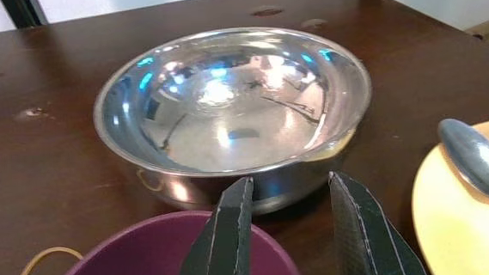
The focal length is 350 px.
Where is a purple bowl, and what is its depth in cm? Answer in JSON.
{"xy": [137, 262], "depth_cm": 17.3}
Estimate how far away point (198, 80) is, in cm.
29.8
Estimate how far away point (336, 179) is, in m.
0.102
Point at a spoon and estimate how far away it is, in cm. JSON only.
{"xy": [481, 162], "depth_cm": 23.6}
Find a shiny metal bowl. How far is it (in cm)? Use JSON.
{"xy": [214, 107], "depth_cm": 29.5}
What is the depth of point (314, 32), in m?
0.464
